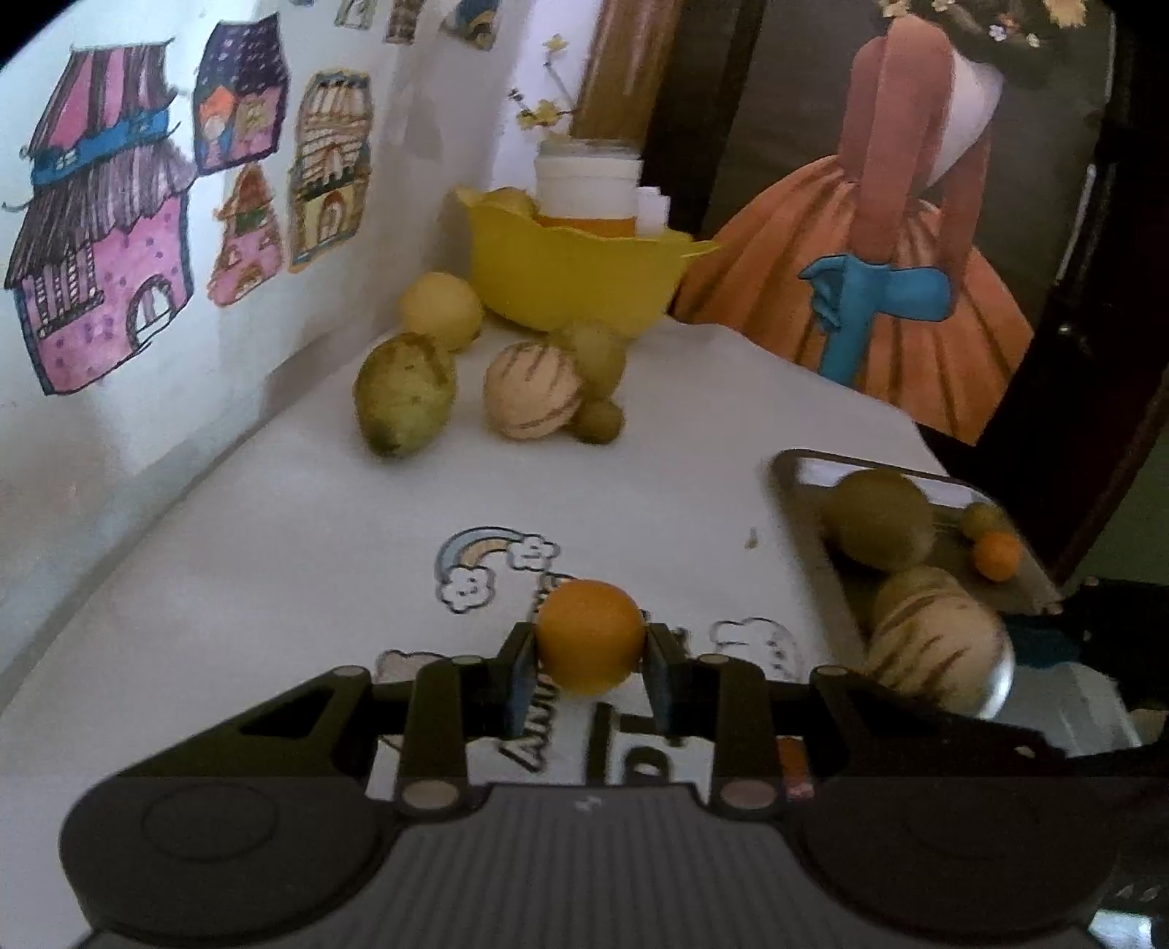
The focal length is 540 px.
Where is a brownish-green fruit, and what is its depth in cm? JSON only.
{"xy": [403, 390], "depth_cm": 23.1}
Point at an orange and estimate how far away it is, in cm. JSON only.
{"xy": [590, 631], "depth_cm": 14.5}
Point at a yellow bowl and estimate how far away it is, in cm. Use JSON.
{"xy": [546, 278], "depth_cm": 35.9}
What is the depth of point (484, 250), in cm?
37.0
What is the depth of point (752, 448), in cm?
34.6
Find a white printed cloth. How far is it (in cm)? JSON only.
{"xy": [314, 555], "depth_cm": 18.8}
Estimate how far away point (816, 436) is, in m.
0.39
